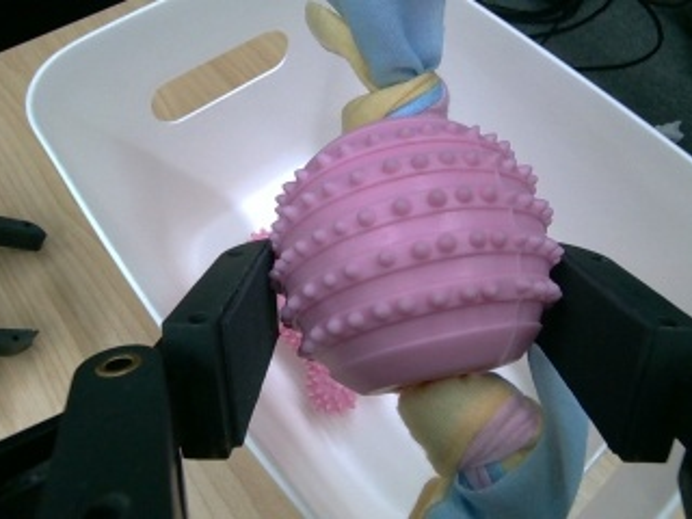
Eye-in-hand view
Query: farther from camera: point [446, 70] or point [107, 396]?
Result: point [446, 70]
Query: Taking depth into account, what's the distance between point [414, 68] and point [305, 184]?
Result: 33 millimeters
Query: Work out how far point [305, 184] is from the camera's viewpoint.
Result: 90 millimeters
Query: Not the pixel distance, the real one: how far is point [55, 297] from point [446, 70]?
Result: 273 millimeters
